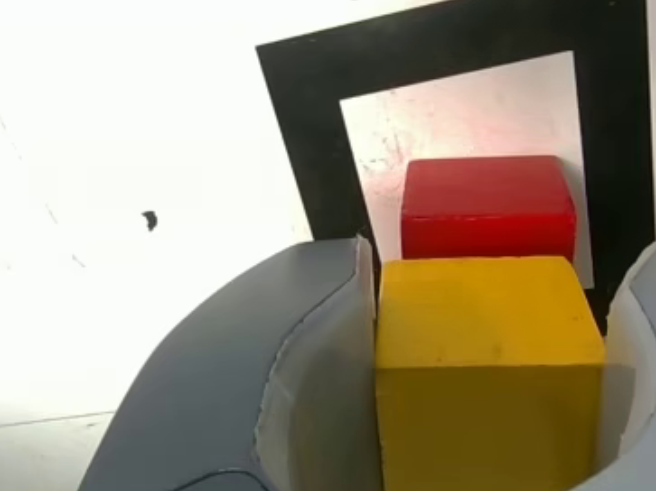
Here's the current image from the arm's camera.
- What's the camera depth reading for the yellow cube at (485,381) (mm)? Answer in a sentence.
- The estimated depth of the yellow cube at (485,381) from the camera is 115mm.
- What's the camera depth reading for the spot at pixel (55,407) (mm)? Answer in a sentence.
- The estimated depth of the spot at pixel (55,407) from the camera is 260mm.
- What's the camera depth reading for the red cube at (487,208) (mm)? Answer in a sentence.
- The estimated depth of the red cube at (487,208) from the camera is 162mm.
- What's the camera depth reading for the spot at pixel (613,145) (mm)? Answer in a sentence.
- The estimated depth of the spot at pixel (613,145) from the camera is 188mm.
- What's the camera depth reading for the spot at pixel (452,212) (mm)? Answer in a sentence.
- The estimated depth of the spot at pixel (452,212) from the camera is 163mm.
